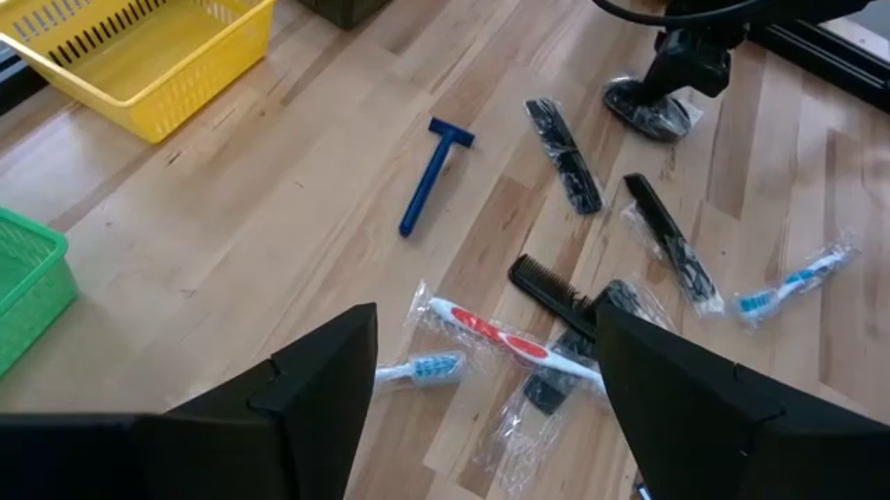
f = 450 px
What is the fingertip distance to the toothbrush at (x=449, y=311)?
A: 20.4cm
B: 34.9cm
A

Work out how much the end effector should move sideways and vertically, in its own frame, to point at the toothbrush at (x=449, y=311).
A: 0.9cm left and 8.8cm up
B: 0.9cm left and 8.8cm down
B

